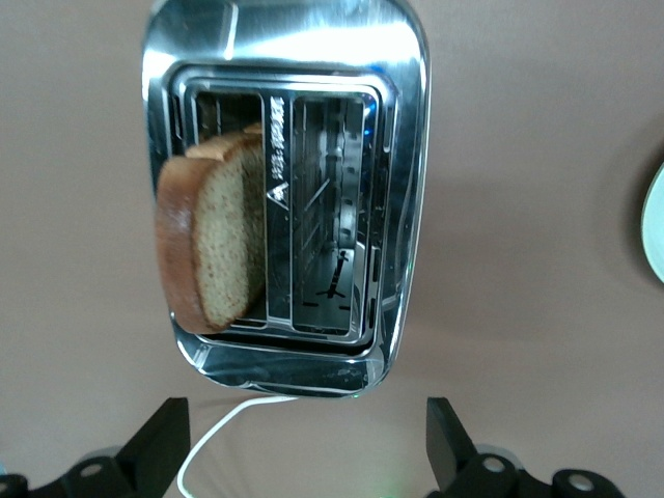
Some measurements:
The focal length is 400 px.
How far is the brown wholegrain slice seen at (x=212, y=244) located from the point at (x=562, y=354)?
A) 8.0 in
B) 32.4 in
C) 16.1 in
C)
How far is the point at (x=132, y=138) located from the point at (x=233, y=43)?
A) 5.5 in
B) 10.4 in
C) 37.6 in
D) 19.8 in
B)
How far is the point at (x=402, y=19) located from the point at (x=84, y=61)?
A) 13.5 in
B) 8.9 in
A)
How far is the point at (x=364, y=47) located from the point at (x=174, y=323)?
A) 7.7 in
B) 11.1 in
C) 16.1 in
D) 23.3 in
A)
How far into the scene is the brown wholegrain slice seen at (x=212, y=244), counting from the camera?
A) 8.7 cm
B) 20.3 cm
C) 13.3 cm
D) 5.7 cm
B)
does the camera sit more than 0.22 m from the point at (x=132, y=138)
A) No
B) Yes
B)
